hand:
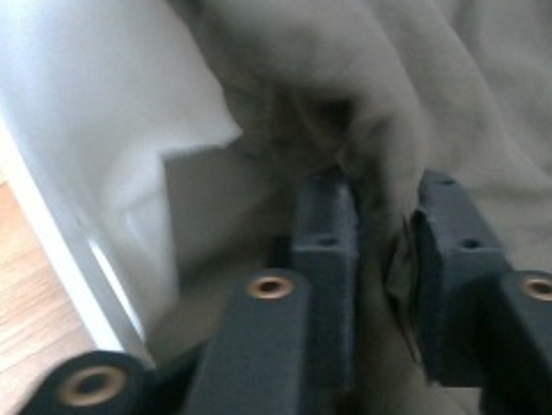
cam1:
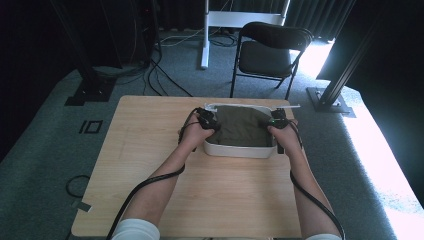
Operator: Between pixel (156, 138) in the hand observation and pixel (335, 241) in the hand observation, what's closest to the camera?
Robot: Pixel (335, 241) in the hand observation.
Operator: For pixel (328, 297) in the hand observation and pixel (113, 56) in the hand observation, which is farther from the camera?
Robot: Pixel (113, 56) in the hand observation.
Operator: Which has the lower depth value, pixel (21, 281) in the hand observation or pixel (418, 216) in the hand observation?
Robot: Pixel (418, 216) in the hand observation.
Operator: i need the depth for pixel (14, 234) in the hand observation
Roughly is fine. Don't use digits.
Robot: Eighteen centimetres.
